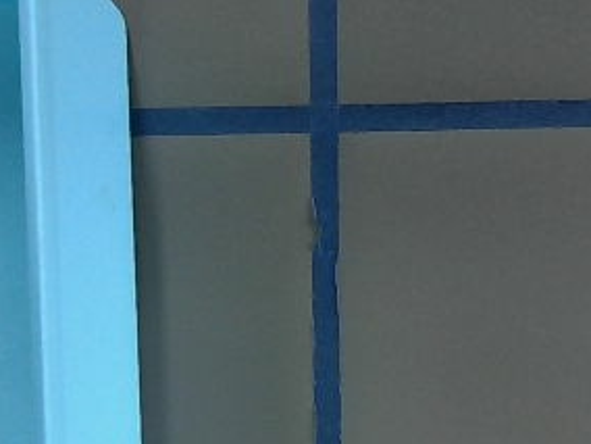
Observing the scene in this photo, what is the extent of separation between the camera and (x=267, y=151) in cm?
36.2

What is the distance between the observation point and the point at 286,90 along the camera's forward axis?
36.1 centimetres

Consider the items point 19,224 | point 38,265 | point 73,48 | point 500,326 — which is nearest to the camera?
point 38,265

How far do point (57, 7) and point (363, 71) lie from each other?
0.114 meters

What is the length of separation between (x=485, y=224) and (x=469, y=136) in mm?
33

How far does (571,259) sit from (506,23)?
0.089 meters

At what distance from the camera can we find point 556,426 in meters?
0.341

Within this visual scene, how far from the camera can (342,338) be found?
1.164 feet

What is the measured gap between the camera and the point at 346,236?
0.356 meters

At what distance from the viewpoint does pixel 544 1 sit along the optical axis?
348 mm

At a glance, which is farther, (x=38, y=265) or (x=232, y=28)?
(x=232, y=28)

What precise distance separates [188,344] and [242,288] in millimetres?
29

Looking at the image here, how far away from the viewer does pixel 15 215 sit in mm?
371

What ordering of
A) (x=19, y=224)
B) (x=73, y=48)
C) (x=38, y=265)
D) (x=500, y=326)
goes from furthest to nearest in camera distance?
(x=19, y=224)
(x=500, y=326)
(x=73, y=48)
(x=38, y=265)

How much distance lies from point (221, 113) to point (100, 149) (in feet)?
0.188

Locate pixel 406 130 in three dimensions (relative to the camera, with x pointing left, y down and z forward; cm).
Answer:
(-4.1, -3.4, 35.4)

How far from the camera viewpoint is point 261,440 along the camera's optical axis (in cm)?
35.8

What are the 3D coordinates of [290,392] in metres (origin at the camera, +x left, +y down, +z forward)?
(0.002, 0.063, 0.357)

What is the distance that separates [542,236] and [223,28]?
0.140 m

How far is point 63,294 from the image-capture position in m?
0.278

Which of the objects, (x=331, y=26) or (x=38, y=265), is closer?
(x=38, y=265)

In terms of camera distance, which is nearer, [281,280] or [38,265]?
[38,265]

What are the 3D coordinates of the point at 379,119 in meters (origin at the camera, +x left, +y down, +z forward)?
(-0.031, -0.037, 0.356)
